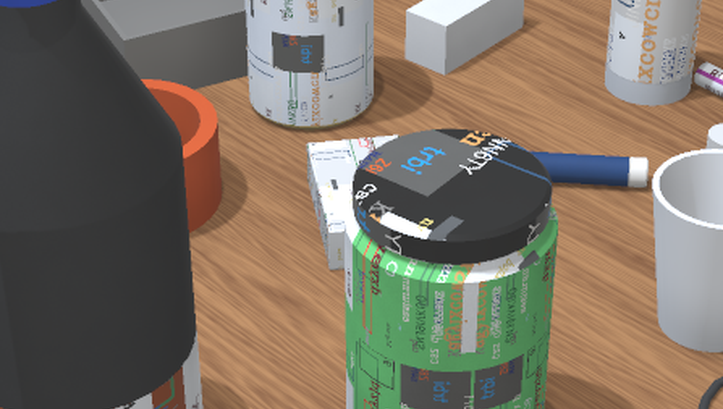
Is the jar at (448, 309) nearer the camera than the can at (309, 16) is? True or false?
True.
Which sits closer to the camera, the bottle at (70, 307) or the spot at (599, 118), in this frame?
The bottle at (70, 307).
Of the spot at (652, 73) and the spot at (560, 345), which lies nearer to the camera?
The spot at (560, 345).
